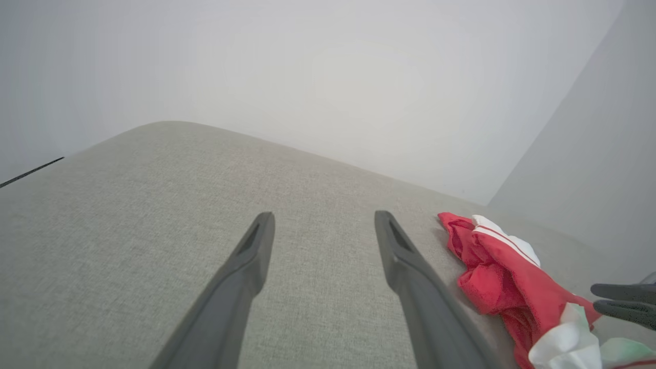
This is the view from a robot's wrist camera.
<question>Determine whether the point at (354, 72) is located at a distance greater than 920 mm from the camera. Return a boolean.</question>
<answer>false</answer>
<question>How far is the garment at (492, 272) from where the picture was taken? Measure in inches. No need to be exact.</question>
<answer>10 in</answer>
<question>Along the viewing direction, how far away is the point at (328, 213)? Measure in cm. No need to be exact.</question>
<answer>33 cm</answer>
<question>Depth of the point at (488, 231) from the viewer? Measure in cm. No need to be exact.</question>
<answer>30 cm</answer>
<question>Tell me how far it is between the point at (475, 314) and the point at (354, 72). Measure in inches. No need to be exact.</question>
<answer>22 in</answer>
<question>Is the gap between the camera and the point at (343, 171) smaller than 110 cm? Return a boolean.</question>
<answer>true</answer>
